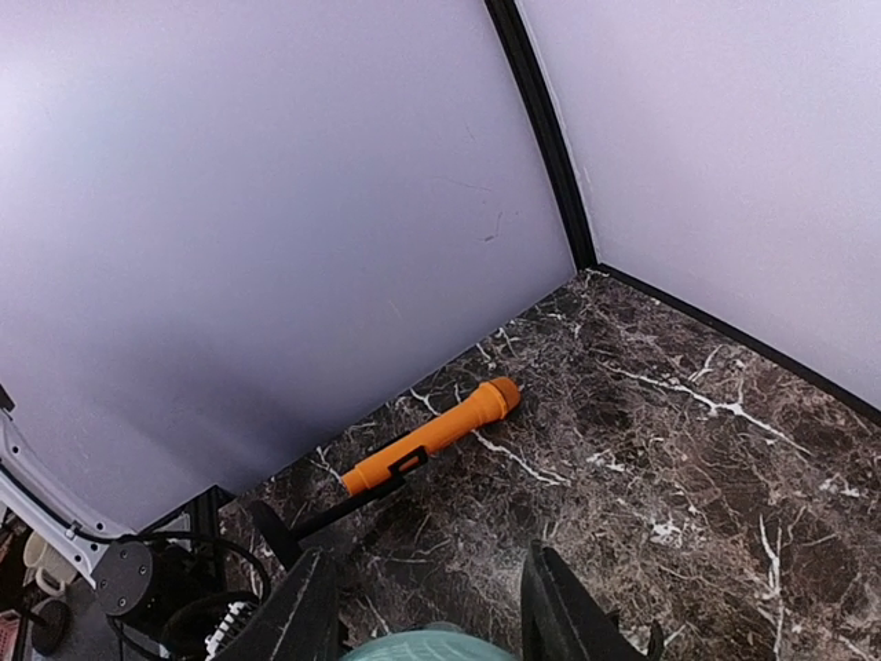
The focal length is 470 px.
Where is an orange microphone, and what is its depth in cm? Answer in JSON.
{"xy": [493, 400], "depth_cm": 54.3}
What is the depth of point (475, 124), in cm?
62.0
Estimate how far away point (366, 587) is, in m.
0.45
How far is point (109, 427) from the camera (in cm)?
57.2
